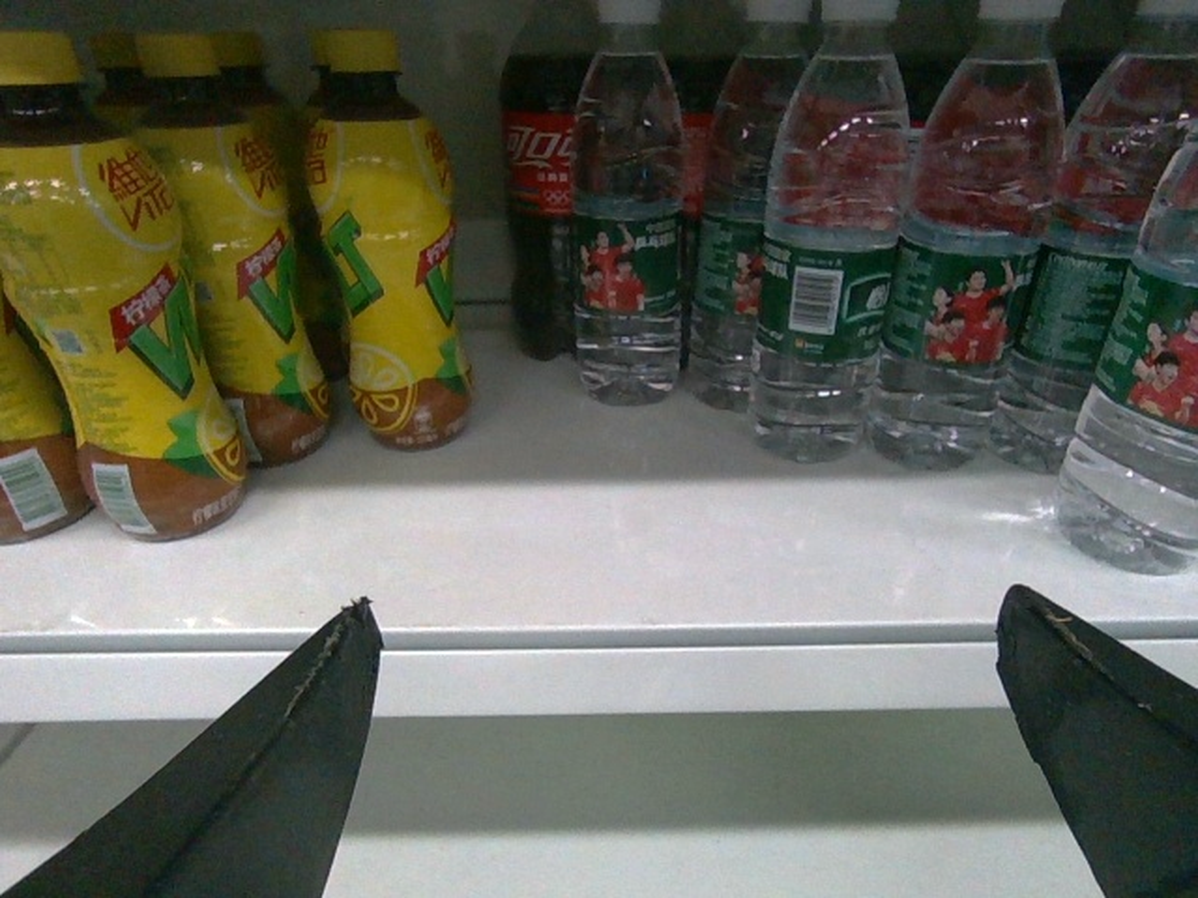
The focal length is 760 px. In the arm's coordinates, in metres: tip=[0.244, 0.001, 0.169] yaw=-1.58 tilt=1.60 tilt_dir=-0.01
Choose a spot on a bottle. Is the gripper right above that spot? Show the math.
Bottle: pixel (976, 219)
Spot straight below the gripper: below the image
Gap right in the image ≈ 0.152 m
Gap up in the image ≈ 0.261 m
Image right, in the arm's axes = (cos(yaw), sin(yaw)) = (cos(-1.58), sin(-1.58)) = (-0.009, -1.000)
Image up, in the arm's axes = (-sin(yaw), cos(yaw)) = (1.000, -0.009)
Move = gap right × image right + gap up × image up = 0.152 × (-0.009, -1.000) + 0.261 × (1.000, -0.009) = (0.260, -0.154) m
Goal = tip + move = (0.244, 0.001) + (0.260, -0.154) = (0.504, -0.153) m
Length of the move = √(0.260² + (-0.154)²) = 0.302 m
Lined up (within 0.02 m)? 0.302 ≥ 0.02, so no
